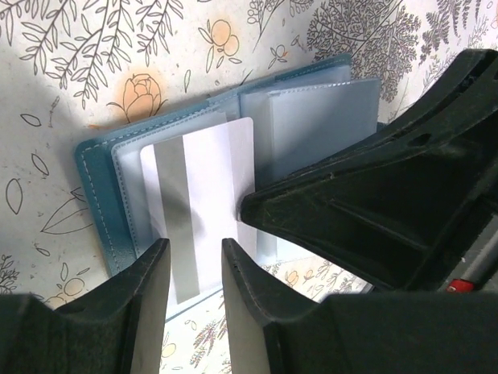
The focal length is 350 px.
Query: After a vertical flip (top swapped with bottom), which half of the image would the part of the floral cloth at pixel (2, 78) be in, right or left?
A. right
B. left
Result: B
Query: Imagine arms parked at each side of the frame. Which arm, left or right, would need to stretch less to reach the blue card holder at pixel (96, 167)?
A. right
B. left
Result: B
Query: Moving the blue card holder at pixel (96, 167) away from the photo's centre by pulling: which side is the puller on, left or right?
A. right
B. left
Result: B
